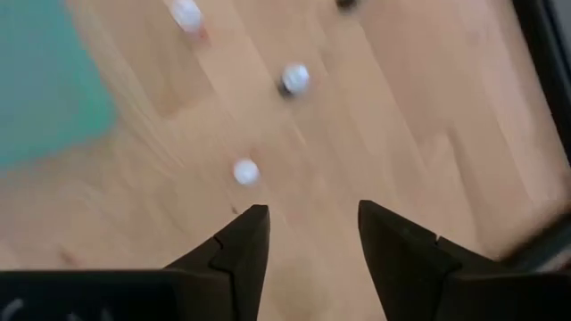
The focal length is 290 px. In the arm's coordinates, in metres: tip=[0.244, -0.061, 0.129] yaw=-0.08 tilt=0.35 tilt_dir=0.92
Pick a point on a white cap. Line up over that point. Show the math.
White cap: pixel (246, 172)
Where the gripper would land: (268, 174)
Error right in the picture ≈ -0.018 m
Error up in the picture ≈ 0.002 m
Picture right, in the arm's axes = (cos(yaw), sin(yaw)) = (cos(-0.08), sin(-0.08)) = (0.997, -0.080)
Picture up, in the arm's axes = (-sin(yaw), cos(yaw)) = (0.080, 0.997)
Move = error right × picture right + error up × picture up = -0.018 × (0.997, -0.080) + 0.002 × (0.080, 0.997) = (-0.018, 0.003) m
Goal = tip + move = (0.244, -0.061) + (-0.018, 0.003) = (0.226, -0.058) m
Length of the move = √((-0.018)² + 0.003²) = 0.018 m
Lined up to begin with (within 0.02 m)? 0.018 < 0.02, so yes
